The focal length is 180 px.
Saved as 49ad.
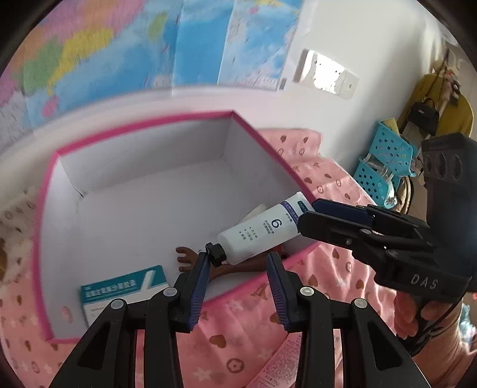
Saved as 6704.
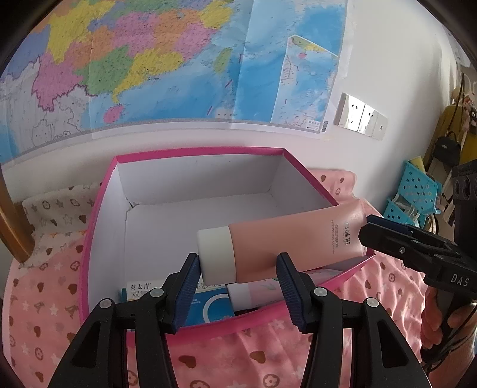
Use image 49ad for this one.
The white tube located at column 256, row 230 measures 2.8 cm across.
